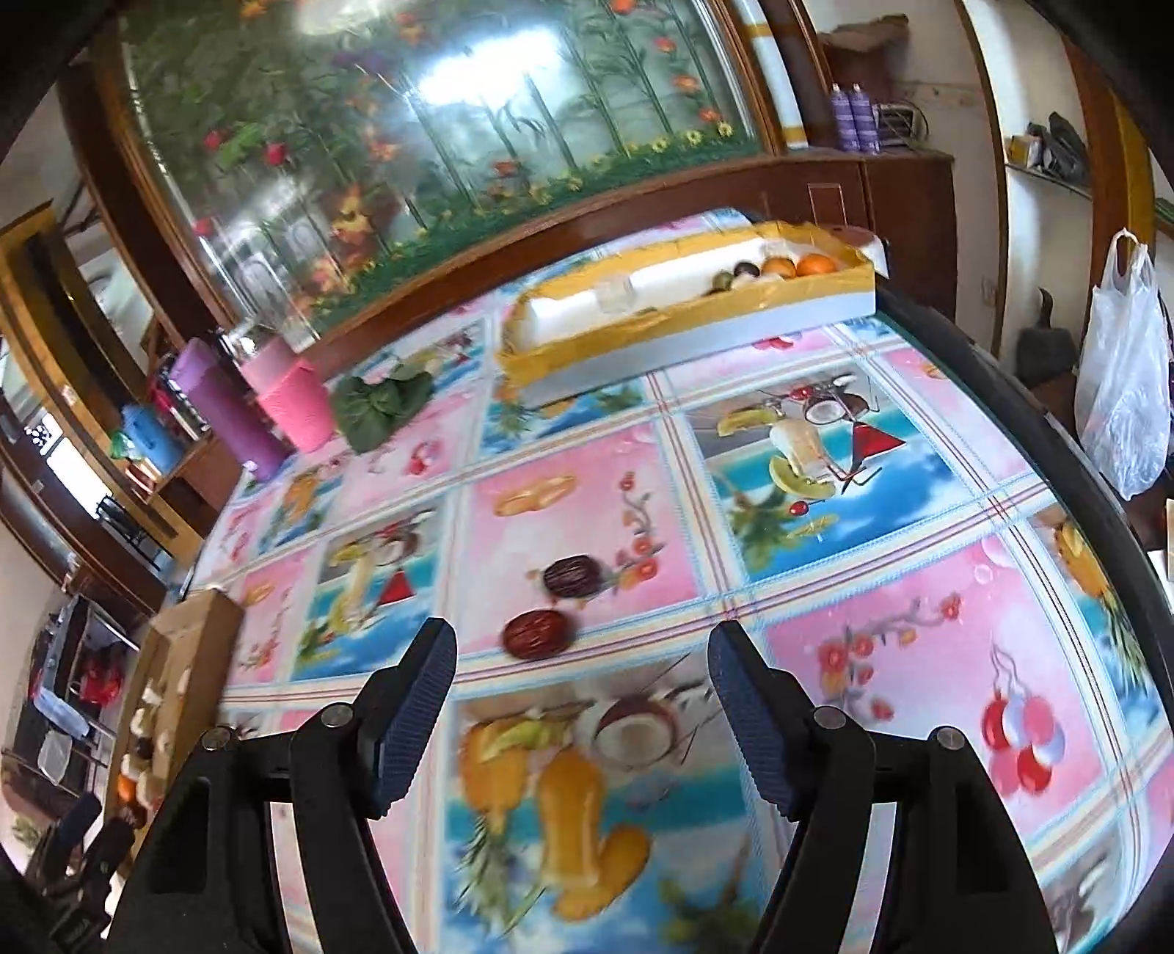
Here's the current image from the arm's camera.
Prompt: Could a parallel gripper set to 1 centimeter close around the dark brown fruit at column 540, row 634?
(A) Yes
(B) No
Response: (B)

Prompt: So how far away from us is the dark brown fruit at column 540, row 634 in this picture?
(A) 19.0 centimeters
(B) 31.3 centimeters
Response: (A)

